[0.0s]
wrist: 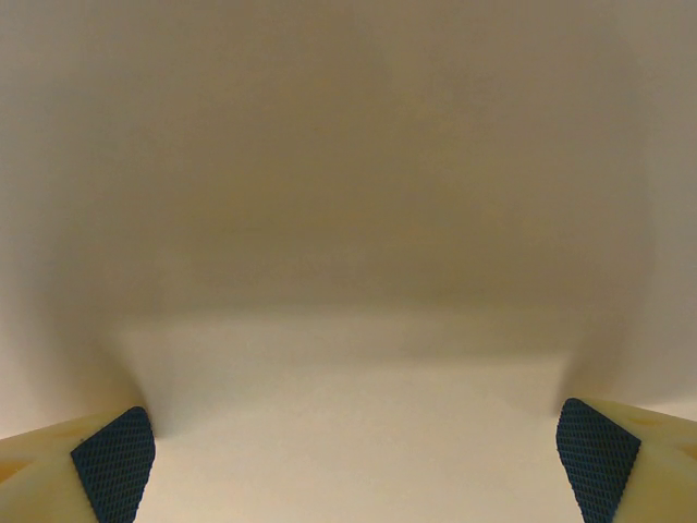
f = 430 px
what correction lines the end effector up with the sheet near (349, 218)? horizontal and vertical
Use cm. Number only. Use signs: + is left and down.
(0.1, -4.6)
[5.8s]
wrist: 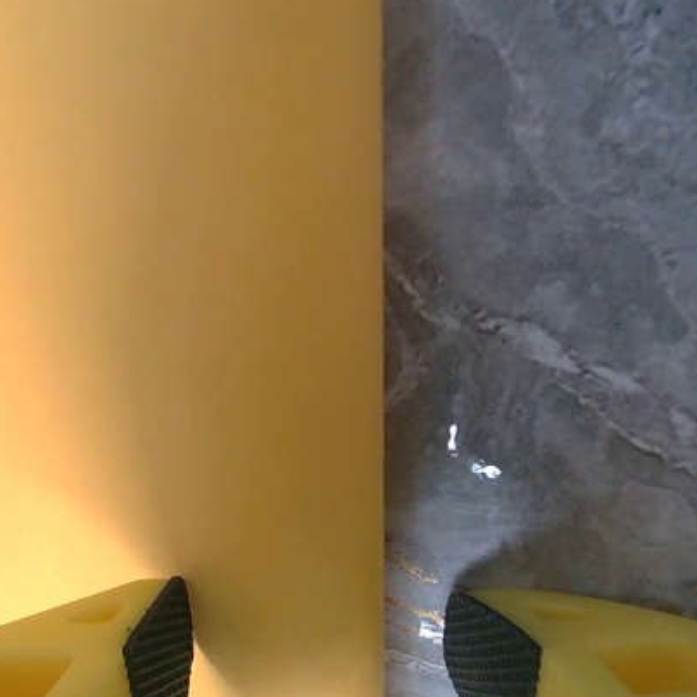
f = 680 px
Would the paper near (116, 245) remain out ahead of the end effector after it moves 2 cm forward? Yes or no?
no
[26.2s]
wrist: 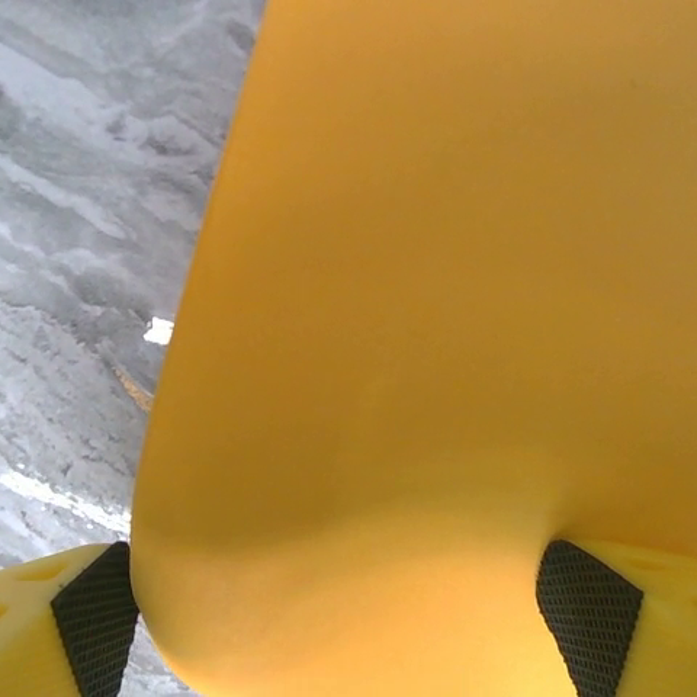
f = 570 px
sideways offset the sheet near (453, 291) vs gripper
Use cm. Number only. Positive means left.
-1.4
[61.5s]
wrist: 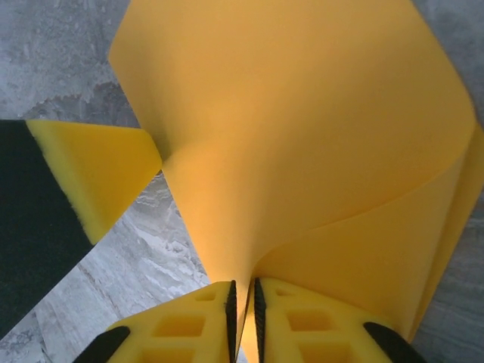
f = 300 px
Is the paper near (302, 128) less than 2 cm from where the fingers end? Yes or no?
no
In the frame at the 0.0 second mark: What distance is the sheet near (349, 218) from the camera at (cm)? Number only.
7.7
